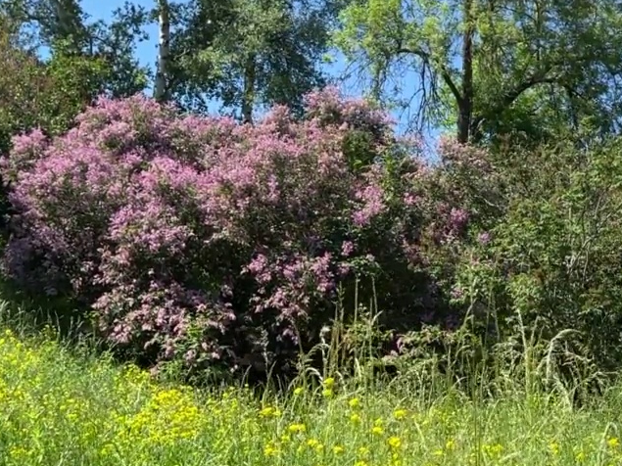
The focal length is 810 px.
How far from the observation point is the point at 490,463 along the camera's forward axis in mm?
2740

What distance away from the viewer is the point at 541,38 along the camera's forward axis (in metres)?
15.0

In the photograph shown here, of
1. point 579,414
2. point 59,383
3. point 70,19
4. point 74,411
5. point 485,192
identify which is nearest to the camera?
point 579,414

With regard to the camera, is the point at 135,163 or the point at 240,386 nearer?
the point at 240,386

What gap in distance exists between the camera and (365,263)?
851cm

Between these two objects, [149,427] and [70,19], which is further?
[70,19]

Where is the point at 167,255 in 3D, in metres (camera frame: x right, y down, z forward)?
(-1.52, 0.24, 8.98)

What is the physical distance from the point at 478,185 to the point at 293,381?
21.4 feet

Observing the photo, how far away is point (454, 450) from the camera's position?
294 cm

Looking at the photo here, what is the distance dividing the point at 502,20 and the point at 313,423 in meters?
12.9

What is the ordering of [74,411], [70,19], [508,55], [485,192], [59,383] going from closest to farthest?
1. [74,411]
2. [59,383]
3. [485,192]
4. [508,55]
5. [70,19]

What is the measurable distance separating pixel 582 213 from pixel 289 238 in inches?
121

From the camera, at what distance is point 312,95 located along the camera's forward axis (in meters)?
11.3

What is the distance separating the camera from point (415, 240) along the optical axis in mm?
9455

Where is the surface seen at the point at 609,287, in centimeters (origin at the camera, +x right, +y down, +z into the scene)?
(291, 53, 767)

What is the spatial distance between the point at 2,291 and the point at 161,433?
6.71 metres

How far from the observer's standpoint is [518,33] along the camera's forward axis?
14.9 metres

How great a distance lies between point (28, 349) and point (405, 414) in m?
4.05

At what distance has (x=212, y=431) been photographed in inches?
156

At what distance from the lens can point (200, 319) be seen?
27.5 ft

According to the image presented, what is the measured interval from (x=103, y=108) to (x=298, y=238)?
13.7 ft

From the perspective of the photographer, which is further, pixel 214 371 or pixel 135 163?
pixel 135 163

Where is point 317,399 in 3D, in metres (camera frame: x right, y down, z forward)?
(0.04, 0.92, 4.48)
